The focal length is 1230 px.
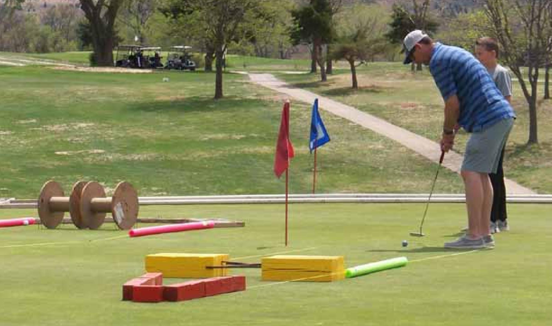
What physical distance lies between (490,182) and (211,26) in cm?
4362

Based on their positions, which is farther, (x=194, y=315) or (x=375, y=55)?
(x=375, y=55)

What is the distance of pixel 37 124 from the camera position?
4878 cm

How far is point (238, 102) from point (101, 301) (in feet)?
159

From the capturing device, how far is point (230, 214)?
1966 cm

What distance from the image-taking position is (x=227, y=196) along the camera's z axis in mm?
24250

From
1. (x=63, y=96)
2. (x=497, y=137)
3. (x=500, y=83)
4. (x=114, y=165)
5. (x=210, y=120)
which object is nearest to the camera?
(x=497, y=137)

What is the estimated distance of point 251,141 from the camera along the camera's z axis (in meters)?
43.5

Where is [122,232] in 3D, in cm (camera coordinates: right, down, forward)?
(-194, 88, 1560)

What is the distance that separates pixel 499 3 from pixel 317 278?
34.3 meters

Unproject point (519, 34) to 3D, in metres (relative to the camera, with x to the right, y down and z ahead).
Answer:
(8.69, -4.59, 43.94)

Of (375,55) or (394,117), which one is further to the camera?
(375,55)

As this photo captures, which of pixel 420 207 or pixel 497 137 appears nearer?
pixel 497 137

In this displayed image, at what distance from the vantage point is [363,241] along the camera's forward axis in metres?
13.5

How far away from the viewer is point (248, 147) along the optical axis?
42.0 m

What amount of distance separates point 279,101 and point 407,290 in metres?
48.7

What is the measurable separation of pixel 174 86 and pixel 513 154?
102 feet

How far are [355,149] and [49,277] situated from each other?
32.1m

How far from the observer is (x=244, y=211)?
20266mm

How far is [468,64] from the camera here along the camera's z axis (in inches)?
488

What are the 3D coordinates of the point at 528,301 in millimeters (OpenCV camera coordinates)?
(1664, 911, 8102)

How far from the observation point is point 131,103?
187 ft

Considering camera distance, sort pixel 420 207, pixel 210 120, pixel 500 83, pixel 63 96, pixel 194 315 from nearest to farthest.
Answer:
pixel 194 315 → pixel 500 83 → pixel 420 207 → pixel 210 120 → pixel 63 96
